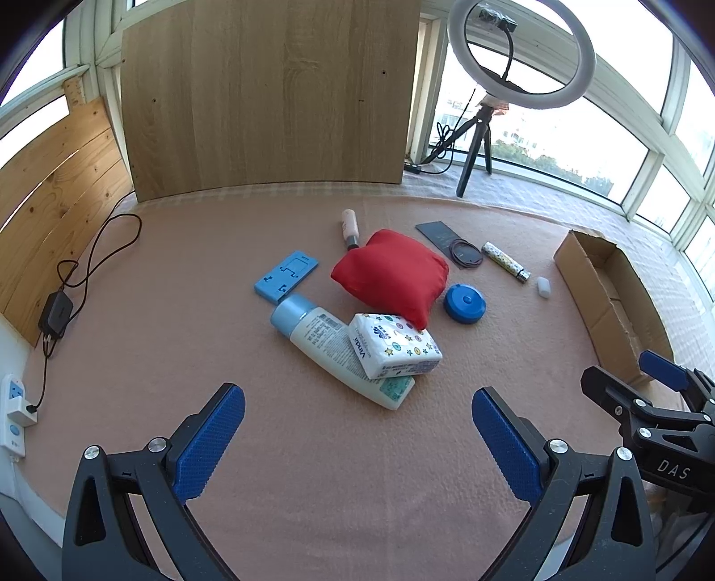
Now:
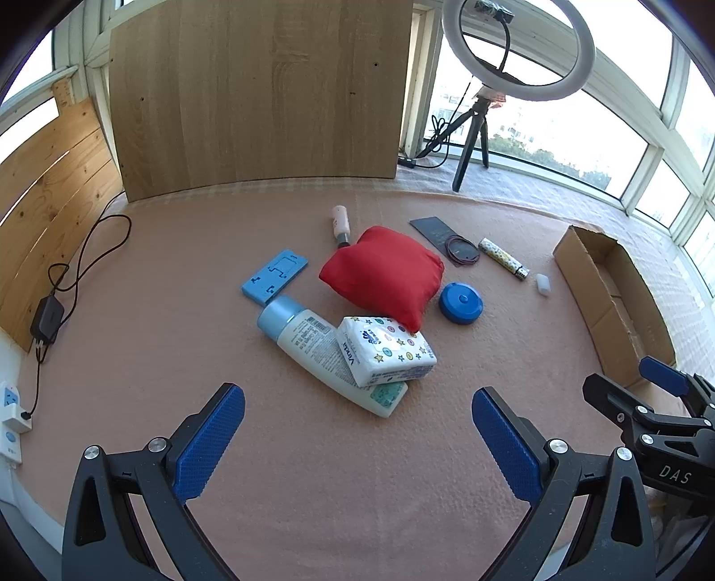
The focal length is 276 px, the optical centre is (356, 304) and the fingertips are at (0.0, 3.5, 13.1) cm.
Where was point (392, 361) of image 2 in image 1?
[401, 355]
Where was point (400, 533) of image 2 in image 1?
[408, 523]
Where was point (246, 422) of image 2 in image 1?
[255, 417]
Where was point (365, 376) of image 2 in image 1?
[376, 369]
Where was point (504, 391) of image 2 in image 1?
[506, 389]
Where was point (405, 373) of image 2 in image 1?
[413, 367]
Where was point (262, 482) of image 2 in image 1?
[275, 472]
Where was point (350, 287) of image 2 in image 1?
[360, 286]
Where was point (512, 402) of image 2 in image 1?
[513, 399]
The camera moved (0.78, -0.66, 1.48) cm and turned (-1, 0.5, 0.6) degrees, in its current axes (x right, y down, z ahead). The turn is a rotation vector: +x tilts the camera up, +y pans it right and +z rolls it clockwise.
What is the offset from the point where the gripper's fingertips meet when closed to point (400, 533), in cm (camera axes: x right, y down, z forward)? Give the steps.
In image 1: (408, 523)
Lens distortion: too large to triangulate
Depth ~ 17.6 cm
Right of the camera ~ 3.9 cm
Down from the camera ~ 19.9 cm
From the fingertips = (right, down, depth) - fingertips = (3.9, 19.9, 17.6) - (0.0, 3.5, 13.1) = (3.9, 16.4, 4.5) cm
Between the fingers? no
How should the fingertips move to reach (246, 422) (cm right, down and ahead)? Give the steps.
In image 1: (255, 417)
Lens distortion: too large to triangulate
Depth ~ 22.6 cm
Right of the camera ~ -10.3 cm
Down from the camera ~ 11.0 cm
From the fingertips = (right, down, depth) - fingertips = (-10.3, 11.0, 22.6) - (0.0, 3.5, 13.1) = (-10.3, 7.5, 9.5) cm
Between the fingers? no
